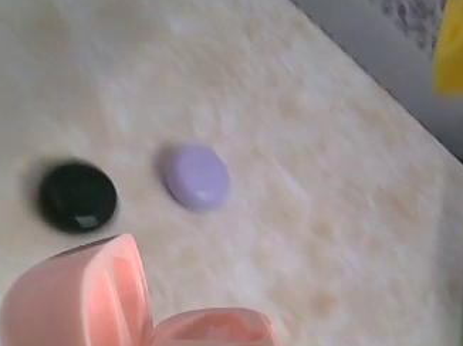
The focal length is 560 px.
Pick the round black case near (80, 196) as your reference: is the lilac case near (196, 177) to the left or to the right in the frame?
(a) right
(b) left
a

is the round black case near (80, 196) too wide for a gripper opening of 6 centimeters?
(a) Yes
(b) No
b

